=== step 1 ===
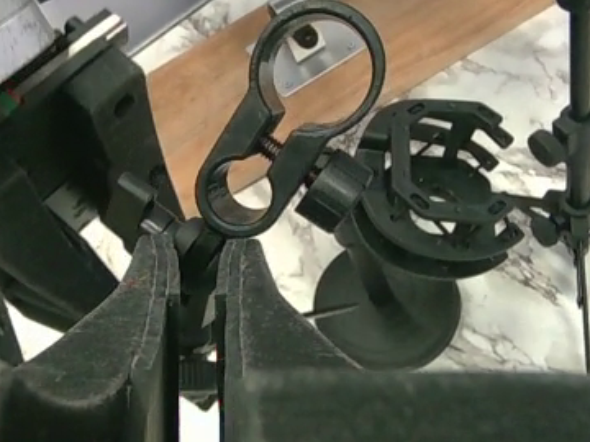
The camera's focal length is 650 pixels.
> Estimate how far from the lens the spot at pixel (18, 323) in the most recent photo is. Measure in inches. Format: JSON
{"estimate_in": 24.1}
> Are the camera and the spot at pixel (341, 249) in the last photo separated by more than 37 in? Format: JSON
{"estimate": false}
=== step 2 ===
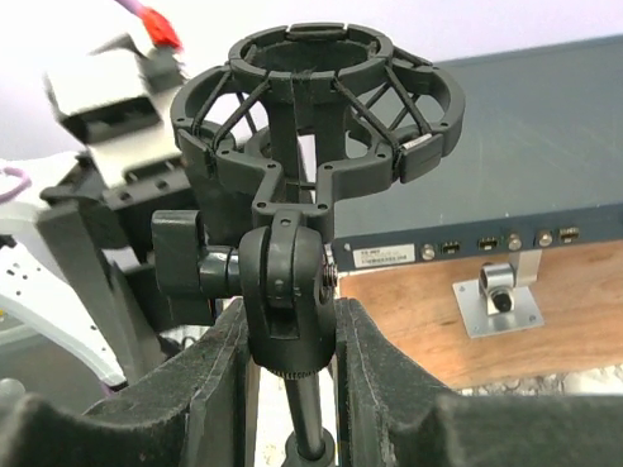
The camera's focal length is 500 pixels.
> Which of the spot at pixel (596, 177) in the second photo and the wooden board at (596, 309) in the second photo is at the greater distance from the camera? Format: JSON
{"estimate": "wooden board at (596, 309) in the second photo"}
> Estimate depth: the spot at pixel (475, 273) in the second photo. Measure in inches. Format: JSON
{"estimate_in": 29.1}
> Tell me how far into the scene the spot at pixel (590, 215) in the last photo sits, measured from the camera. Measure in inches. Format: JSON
{"estimate_in": 14.9}
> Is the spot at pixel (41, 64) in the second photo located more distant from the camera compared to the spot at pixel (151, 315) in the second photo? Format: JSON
{"estimate": true}
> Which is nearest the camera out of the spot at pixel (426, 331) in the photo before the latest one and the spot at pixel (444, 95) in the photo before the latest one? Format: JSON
{"estimate": "spot at pixel (426, 331) in the photo before the latest one"}
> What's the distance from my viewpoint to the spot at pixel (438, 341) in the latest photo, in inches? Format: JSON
{"estimate_in": 26.3}
